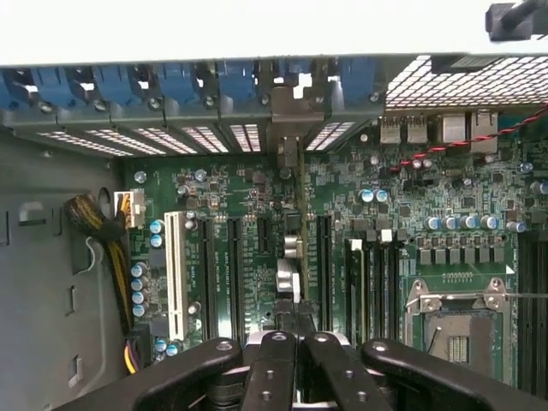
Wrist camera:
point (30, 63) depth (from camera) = 8cm
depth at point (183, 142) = 18cm
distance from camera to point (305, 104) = 13cm
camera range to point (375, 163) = 22cm
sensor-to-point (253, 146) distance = 20cm
